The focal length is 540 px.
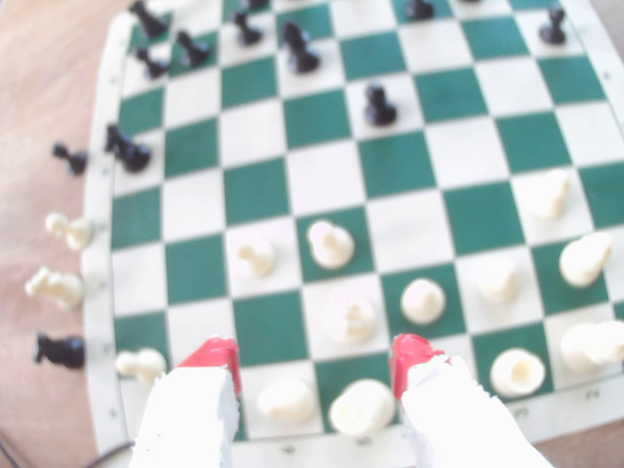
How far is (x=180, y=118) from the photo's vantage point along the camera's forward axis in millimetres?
312

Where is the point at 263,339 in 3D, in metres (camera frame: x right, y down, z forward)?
(-0.024, 0.052, 0.259)

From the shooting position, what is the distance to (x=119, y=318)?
0.919 ft

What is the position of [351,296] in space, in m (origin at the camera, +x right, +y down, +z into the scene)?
(0.019, 0.030, 0.256)

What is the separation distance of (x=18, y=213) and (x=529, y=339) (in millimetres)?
333

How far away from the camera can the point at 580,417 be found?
21.4 cm

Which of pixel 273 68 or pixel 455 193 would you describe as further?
pixel 273 68

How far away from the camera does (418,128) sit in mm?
275

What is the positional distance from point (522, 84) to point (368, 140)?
0.094m

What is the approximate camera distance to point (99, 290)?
28.8cm

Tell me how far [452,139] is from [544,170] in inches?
2.03

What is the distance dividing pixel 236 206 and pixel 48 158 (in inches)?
6.30

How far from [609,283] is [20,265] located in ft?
1.170

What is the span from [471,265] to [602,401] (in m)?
0.098

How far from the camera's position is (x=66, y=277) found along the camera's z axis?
0.921ft

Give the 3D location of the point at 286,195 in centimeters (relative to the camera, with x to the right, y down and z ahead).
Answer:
(-1.3, -2.0, 27.9)

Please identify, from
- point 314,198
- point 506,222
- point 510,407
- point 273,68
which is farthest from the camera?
point 273,68

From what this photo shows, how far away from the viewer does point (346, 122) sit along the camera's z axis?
0.285 meters

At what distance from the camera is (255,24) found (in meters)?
0.321

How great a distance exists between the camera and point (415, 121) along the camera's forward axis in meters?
0.277

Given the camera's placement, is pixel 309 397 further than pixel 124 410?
No

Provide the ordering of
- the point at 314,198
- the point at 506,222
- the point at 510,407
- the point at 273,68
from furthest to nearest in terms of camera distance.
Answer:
the point at 273,68, the point at 314,198, the point at 506,222, the point at 510,407

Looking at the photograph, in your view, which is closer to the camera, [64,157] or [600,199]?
[600,199]
